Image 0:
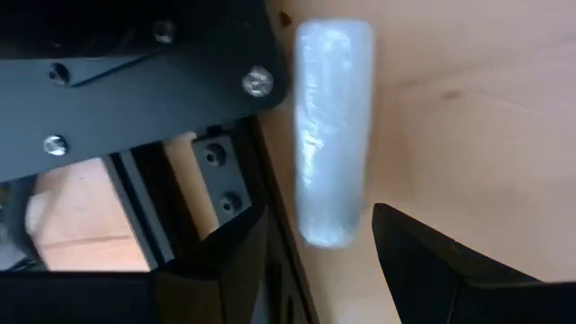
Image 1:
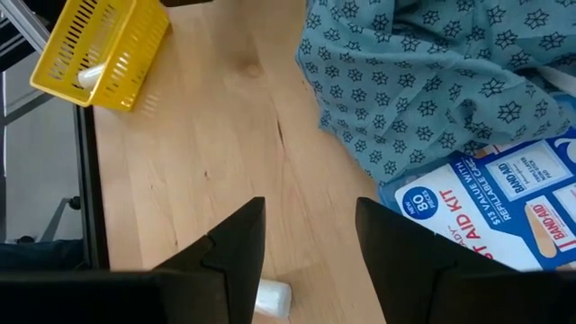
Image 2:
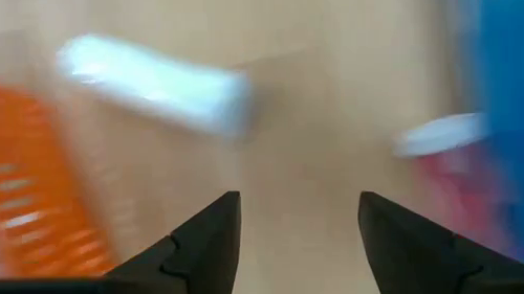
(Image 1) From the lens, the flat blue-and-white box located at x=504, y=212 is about 0.174 metres away.
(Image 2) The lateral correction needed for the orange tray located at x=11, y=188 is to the left.
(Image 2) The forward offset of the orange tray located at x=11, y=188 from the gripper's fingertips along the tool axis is 0.021 metres.
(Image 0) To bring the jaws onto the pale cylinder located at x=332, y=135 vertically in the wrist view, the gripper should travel 0.028 metres up.
